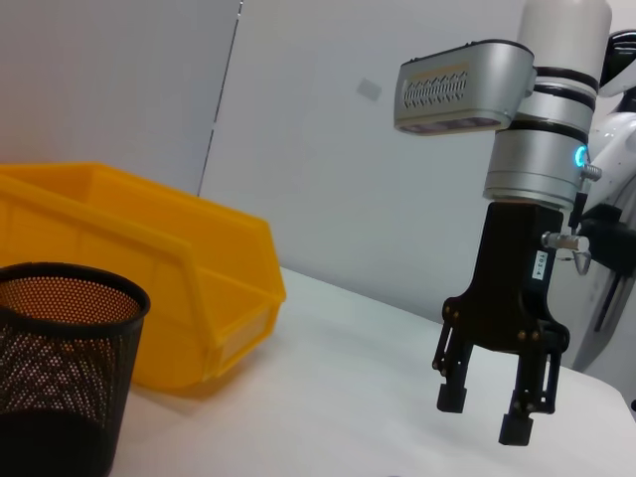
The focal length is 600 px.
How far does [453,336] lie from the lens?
1.456 ft

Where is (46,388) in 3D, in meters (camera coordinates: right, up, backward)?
(-0.128, -0.071, -0.296)

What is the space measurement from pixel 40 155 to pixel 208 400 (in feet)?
0.876

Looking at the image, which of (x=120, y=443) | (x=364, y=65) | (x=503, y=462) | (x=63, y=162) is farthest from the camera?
(x=364, y=65)

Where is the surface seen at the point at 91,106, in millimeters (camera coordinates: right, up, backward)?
(-209, 129, -582)

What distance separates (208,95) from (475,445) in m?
0.537

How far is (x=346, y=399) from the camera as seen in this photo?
51.3 cm

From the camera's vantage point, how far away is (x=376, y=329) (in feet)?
2.287

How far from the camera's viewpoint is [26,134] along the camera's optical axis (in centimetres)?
51.4

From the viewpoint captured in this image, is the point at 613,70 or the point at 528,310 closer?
the point at 528,310

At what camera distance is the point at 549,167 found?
402 millimetres

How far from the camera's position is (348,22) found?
2.513ft

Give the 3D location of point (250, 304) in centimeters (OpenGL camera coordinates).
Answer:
(-5.2, -5.5, -52.6)

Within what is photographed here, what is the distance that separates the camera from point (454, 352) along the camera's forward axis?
0.444m

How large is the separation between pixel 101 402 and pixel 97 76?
14.42 inches

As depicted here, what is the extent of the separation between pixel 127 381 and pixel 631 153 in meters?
1.697

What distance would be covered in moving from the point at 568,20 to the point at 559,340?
0.683 feet

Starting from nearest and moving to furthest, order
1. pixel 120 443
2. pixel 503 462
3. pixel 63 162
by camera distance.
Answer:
pixel 120 443
pixel 503 462
pixel 63 162

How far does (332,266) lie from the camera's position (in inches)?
32.69

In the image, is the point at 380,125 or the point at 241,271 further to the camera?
the point at 380,125

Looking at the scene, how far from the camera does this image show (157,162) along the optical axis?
0.730 m

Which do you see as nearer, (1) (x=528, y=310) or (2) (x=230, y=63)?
(1) (x=528, y=310)
